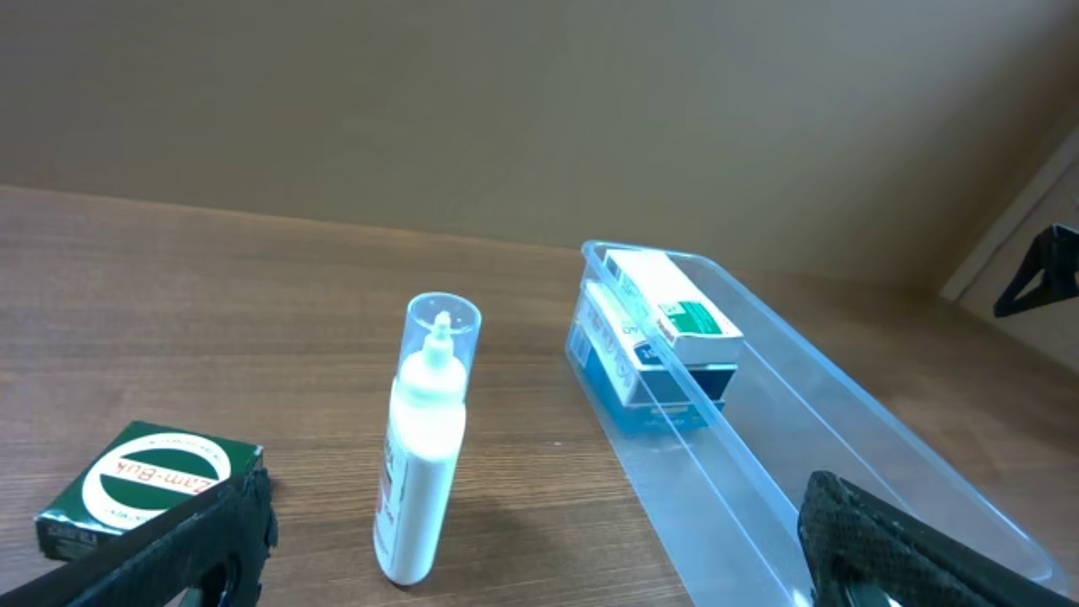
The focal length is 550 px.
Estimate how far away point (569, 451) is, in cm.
37.3
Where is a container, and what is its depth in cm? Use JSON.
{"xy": [717, 474], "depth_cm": 27.4}
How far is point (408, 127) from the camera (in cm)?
55.3
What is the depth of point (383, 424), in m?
0.35
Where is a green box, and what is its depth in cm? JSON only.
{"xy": [162, 462], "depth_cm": 25.5}
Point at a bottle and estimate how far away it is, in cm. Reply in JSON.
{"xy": [425, 429], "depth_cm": 21.5}
